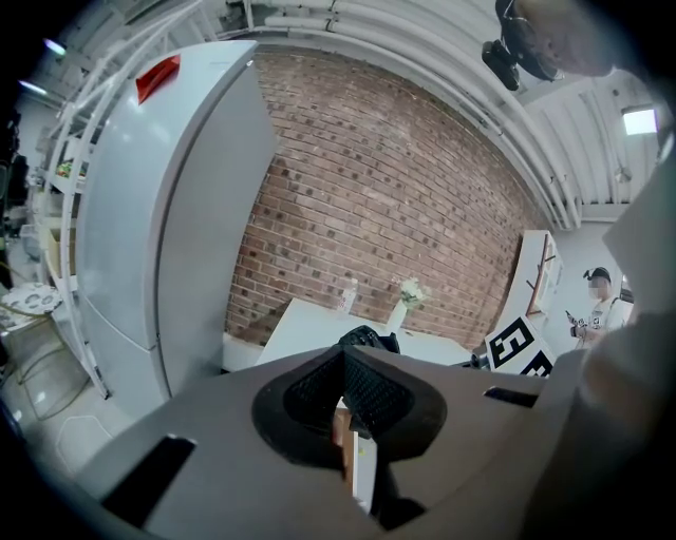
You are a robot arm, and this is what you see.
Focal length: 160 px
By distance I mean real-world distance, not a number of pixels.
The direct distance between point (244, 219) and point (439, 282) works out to 1218mm.
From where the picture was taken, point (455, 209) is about 927mm away.
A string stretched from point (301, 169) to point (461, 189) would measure 1081mm.
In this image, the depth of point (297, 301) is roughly 836mm.
